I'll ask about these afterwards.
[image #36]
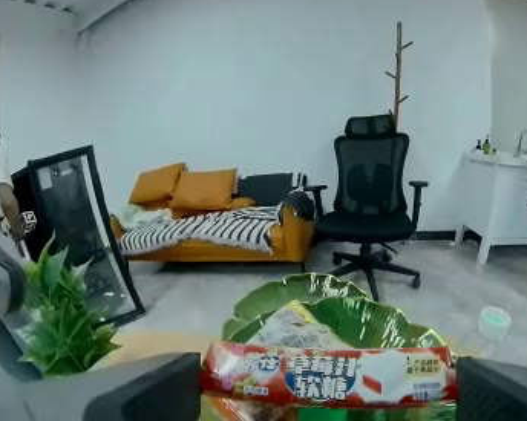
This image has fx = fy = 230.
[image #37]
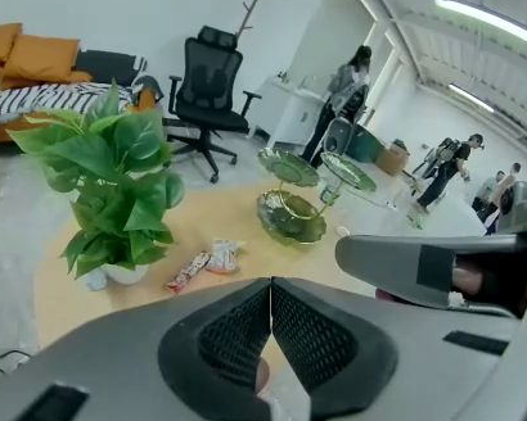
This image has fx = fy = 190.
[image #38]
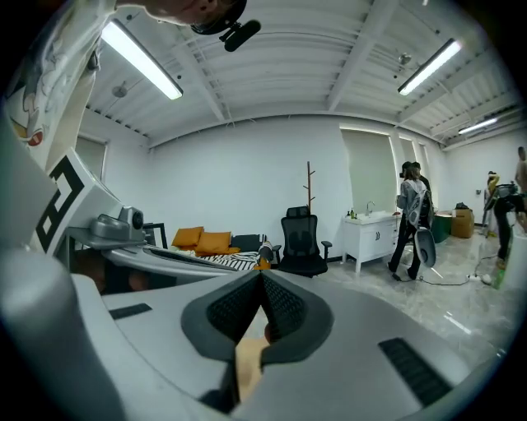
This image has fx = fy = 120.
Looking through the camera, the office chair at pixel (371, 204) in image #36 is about 1.44 m away.
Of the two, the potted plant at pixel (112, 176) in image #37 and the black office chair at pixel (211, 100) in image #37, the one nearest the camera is the potted plant.
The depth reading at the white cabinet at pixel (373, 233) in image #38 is 1.42 m.
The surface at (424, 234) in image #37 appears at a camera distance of 2.21 m.
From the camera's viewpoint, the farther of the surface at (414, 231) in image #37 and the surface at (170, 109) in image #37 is the surface at (414, 231) in image #37.
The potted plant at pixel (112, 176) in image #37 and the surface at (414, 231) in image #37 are 2.91 m apart.
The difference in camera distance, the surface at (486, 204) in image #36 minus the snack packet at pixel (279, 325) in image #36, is 1.03 m.
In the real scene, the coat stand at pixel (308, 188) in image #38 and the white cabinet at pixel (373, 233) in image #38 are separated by 1.22 m, point to point.
